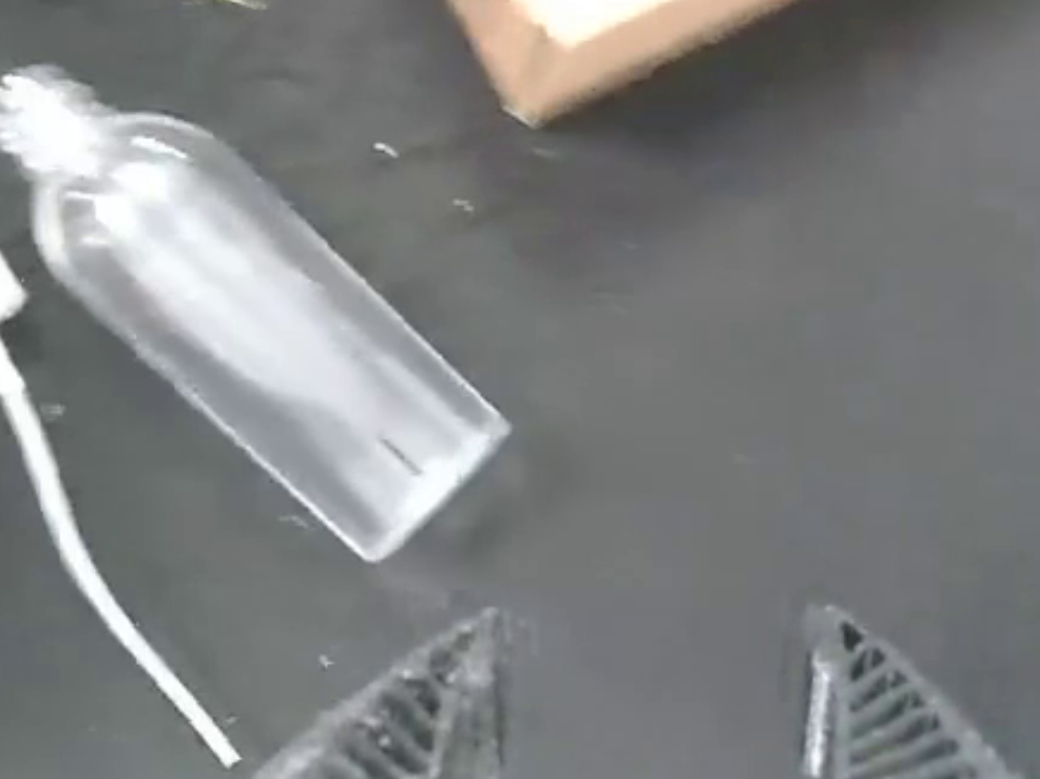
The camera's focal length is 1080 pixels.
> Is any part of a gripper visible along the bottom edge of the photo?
Yes, two ribbed gripper fingers are visible there.
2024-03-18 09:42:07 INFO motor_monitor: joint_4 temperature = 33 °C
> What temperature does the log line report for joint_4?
The log line reports a temperature of 33 °C for joint_4.
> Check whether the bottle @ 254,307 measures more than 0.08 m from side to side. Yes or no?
no
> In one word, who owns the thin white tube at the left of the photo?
Unknown; the photo cannot show that.
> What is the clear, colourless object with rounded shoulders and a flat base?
A transparent bottle.
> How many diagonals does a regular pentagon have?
A regular pentagon has five diagonals.
